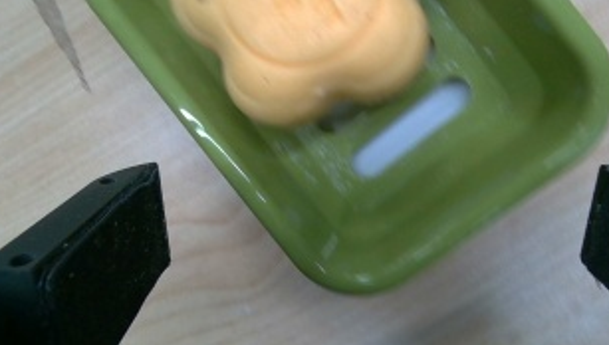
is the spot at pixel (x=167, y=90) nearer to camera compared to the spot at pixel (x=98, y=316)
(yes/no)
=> No.
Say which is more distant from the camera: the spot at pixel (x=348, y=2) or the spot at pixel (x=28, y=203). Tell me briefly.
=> It's the spot at pixel (x=28, y=203).
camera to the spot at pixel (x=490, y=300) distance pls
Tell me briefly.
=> Somewhere near 14.2 cm.
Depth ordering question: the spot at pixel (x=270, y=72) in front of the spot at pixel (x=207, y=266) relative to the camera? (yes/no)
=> Yes.
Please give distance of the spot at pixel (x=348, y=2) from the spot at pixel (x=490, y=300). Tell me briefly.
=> Close to 10.8 cm.
